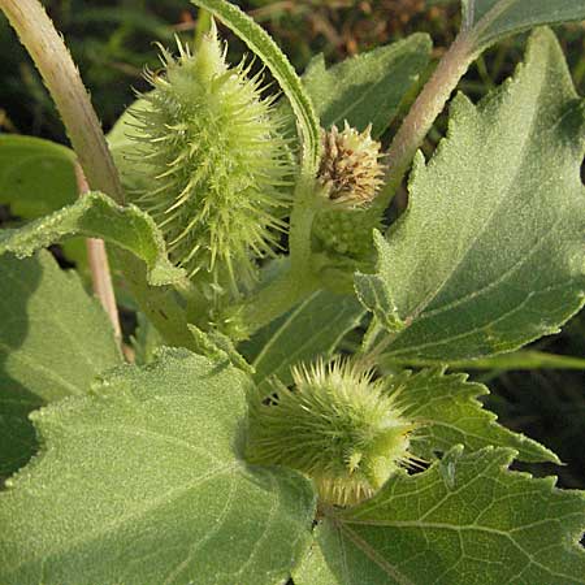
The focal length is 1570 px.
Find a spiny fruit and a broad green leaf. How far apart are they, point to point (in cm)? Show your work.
Spiny fruit: pixel (213, 165), depth: about 14.8 cm
Broad green leaf: pixel (456, 416), depth: about 16.2 cm
Gap across the image: about 3.5 cm
Depth gap = 16.2 - 14.8 = 1.4 cm
Total distance = sqrt(gap across the image^2 + depth gap^2) = sqrt(3.5^2 + 1.4^2) = 3.8 cm
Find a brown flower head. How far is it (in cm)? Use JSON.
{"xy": [350, 167], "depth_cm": 15.8}
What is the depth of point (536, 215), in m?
0.17
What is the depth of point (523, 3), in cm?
17.6
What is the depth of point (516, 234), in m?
0.17
